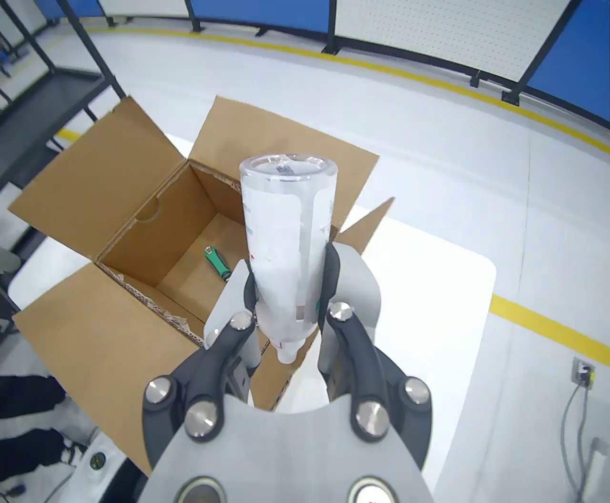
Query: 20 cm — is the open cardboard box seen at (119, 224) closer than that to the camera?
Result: Nope.
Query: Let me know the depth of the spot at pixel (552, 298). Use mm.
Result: Approximately 1081 mm.
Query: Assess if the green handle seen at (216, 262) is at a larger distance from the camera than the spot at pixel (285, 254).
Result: Yep.
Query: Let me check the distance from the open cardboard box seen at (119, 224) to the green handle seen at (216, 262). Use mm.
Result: Approximately 175 mm.
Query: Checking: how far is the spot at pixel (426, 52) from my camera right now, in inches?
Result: Approximately 66.2 in.
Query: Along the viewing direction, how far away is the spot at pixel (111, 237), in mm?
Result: Approximately 348 mm.
